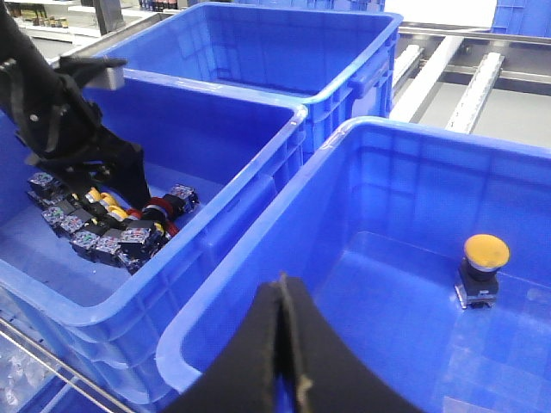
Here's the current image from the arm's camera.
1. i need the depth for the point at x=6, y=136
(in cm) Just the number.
56.1
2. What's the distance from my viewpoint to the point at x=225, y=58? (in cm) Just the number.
80.2
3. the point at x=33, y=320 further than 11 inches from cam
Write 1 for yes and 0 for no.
1
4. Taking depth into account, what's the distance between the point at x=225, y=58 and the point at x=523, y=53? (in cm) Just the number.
56.8
